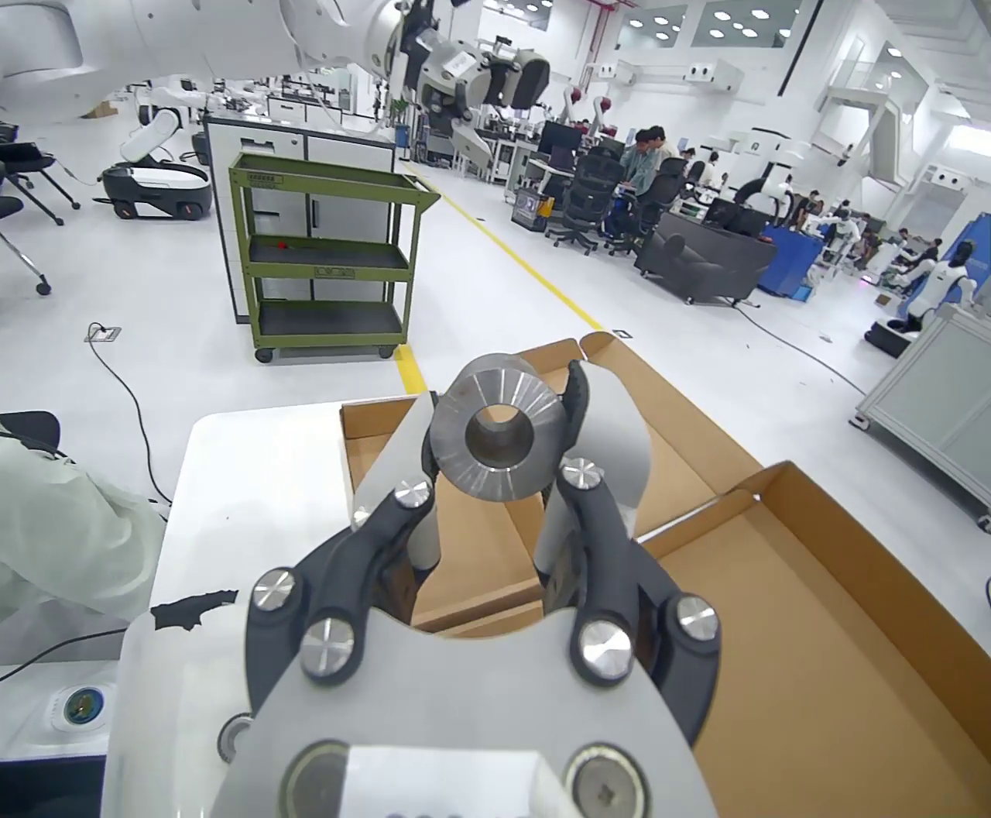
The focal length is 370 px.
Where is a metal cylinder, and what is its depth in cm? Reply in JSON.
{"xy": [483, 461], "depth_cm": 11.0}
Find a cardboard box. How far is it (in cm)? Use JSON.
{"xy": [852, 702], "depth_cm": 24.6}
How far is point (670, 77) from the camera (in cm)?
485.5
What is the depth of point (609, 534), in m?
0.075
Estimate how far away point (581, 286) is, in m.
2.780
